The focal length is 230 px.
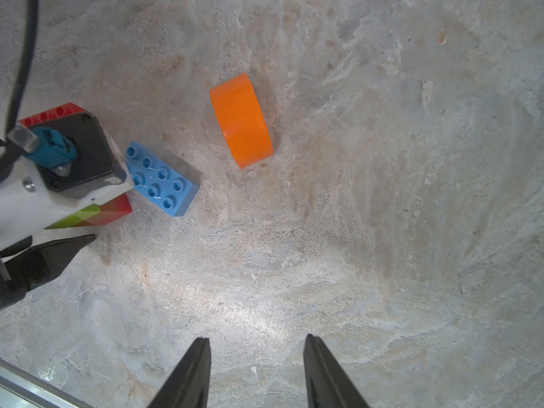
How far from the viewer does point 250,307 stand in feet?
0.666

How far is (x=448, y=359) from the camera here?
0.196m

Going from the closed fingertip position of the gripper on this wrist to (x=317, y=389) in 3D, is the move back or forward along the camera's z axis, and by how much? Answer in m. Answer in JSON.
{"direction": "back", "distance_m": 0.017}

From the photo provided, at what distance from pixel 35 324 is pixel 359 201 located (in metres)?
0.336

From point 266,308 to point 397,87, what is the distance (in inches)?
8.16

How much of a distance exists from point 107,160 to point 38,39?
0.208 metres

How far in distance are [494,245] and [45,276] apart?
348mm

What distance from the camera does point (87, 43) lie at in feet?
0.703

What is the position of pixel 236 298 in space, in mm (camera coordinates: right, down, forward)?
(-33, 80, 204)

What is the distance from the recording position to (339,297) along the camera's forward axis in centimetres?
20.0

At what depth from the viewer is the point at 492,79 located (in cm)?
19.8

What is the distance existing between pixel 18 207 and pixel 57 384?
0.709 feet

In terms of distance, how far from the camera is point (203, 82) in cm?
20.8

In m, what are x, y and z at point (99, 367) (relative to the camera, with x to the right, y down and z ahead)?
(-0.171, 0.151, 0.208)

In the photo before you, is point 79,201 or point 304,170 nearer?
point 79,201

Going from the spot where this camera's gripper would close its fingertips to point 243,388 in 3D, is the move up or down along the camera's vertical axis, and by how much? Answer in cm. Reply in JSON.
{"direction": "down", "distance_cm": 10.3}

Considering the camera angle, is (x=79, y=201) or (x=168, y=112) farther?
(x=168, y=112)

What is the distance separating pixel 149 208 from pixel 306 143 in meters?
0.155

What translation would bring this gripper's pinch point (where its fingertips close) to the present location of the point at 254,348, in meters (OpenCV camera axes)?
(-0.011, 0.067, 0.110)

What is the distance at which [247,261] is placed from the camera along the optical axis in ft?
0.669

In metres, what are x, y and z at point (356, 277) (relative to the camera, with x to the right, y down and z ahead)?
(0.072, 0.060, 0.200)

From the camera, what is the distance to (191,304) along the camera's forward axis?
205 mm

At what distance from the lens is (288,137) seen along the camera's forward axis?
20.4 centimetres

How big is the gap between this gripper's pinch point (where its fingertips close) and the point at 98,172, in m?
0.121

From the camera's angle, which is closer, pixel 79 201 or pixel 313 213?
pixel 79 201
